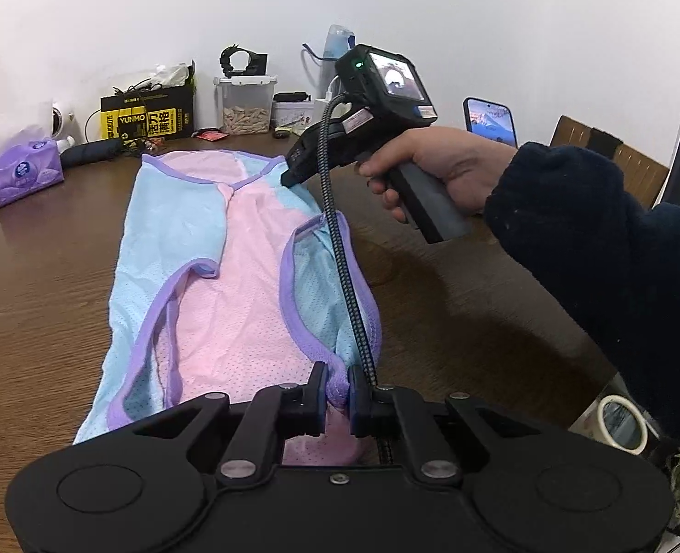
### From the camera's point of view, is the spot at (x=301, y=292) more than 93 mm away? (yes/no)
Yes

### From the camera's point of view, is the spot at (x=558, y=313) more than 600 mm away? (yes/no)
No

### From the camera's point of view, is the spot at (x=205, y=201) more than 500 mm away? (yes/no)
No

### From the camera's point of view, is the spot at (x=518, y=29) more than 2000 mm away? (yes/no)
No

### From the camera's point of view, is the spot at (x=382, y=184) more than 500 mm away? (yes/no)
No

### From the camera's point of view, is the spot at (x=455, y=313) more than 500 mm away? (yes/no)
No

